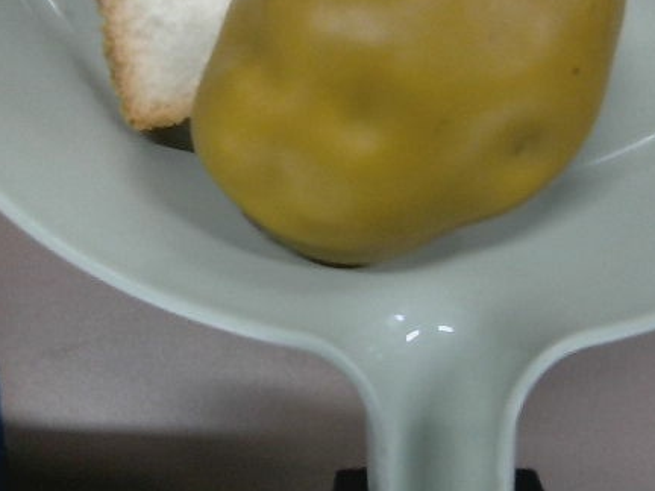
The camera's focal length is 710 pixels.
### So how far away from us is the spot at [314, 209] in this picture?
13.0 cm

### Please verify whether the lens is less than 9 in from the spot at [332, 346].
yes

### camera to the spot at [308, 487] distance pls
22.0 cm

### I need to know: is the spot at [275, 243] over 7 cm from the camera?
yes

